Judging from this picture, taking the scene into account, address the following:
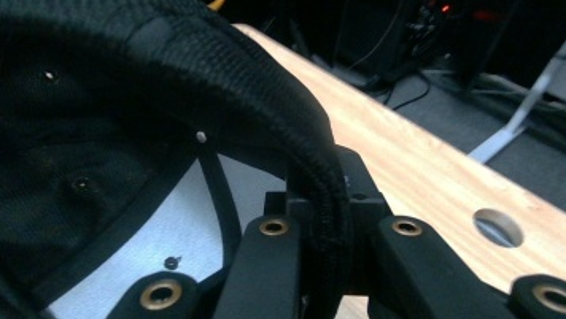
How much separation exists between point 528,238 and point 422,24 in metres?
1.543

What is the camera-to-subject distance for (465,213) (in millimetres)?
369

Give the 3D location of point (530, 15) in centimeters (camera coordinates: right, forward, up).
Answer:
(102.9, 141.7, 60.3)

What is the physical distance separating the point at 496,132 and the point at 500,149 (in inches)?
4.43

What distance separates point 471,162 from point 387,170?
0.119 m

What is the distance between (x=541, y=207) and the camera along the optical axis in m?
0.388

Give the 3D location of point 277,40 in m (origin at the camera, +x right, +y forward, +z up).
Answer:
(-0.025, 1.587, 0.549)

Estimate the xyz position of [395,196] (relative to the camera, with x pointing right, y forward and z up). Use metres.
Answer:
(0.122, 0.376, -0.040)

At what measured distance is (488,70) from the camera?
1822 millimetres

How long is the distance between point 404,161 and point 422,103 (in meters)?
1.377

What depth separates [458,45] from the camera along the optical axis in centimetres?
177.1

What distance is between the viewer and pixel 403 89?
173.8 centimetres

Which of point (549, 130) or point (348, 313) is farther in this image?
point (549, 130)

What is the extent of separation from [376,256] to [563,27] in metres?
1.763

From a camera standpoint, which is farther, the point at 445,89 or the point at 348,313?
the point at 445,89

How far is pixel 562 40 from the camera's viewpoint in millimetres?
1354

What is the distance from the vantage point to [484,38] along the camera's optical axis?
1.470 m

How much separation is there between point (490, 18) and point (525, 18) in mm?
138

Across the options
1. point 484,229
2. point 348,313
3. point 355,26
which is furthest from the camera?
point 355,26

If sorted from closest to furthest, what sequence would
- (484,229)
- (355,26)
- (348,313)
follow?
(348,313) < (484,229) < (355,26)

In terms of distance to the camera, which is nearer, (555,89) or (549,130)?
(555,89)

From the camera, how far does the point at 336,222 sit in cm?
7.6

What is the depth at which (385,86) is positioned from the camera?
1735 millimetres
